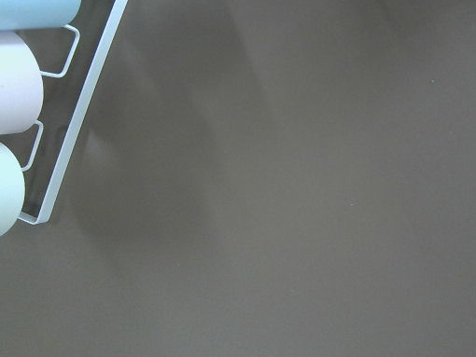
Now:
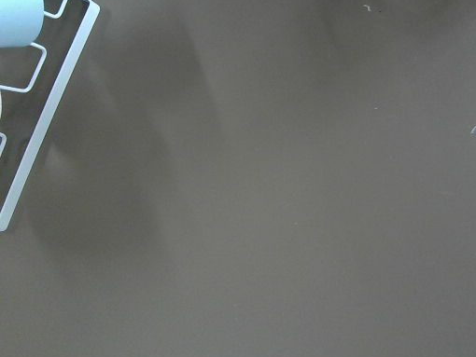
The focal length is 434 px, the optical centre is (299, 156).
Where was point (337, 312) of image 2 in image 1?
[396, 295]
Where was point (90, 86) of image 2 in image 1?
[127, 68]
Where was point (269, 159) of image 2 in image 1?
[319, 139]
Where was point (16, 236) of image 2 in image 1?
[59, 227]
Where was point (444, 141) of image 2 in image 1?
out of view
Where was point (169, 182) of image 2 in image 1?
[215, 166]
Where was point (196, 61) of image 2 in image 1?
[237, 39]
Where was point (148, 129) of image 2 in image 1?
[191, 111]
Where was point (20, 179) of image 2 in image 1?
[59, 168]
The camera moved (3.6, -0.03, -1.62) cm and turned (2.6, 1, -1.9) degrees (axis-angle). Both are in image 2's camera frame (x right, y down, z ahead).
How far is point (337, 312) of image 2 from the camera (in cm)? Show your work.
Match in image 1: (396, 295)
Lens distortion: small
Without the rotation = (396, 295) rotated by (-2.6, -1, 1.9) degrees = (385, 320)
Shift in x = 385 − 337 = 48 px
Pixels from centre = 385 − 299 = 86 px
Depth = (focal length × move right − pixels from centre × move ahead) ÷ shift = (434 × 3.6 − 86 × (-1.62)) ÷ 48 = (1562.4 − (-139.32)) ÷ 48 = 1701.72 ÷ 48 = 35.5 cm
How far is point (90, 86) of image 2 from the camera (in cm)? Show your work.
Match in image 1: (127, 68)
Lens distortion: small
Without the rotation = (127, 68) rotated by (-2.6, -1, 1.9) degrees = (122, 82)
Shift in x = 122 − 90 = 32 px
Pixels from centre = 122 − 299 = -177 px
Depth = (focal length × move right − pixels from centre × move ahead) ÷ shift = (434 × 3.6 − (-177) × (-1.62)) ÷ 32 = (1562.4 − 286.74) ÷ 32 = 1275.66 ÷ 32 = 39.9 cm
